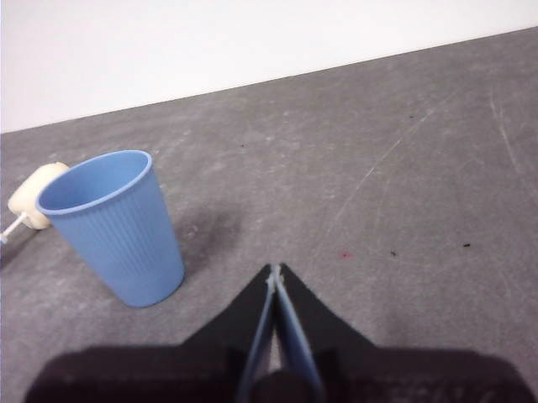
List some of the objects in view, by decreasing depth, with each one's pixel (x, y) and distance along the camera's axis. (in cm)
white foam roller: [22, 202], 43.1 cm
blue plastic cup: [111, 208], 24.5 cm

